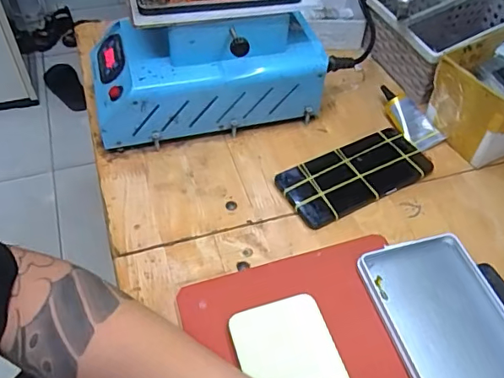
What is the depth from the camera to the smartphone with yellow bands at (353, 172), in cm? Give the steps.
Edges: (290, 205), (415, 146)
Physical size parallel to the image plane ≈ 14.5 cm
Size in the image = √((415 − 290)² + (205 − 146)²) = 138 px
Focal length ≈ 490 px
Depth = focal length × physical size ÷ size in the image = 490 × 14.5 ÷ 138 = 51.5 cm
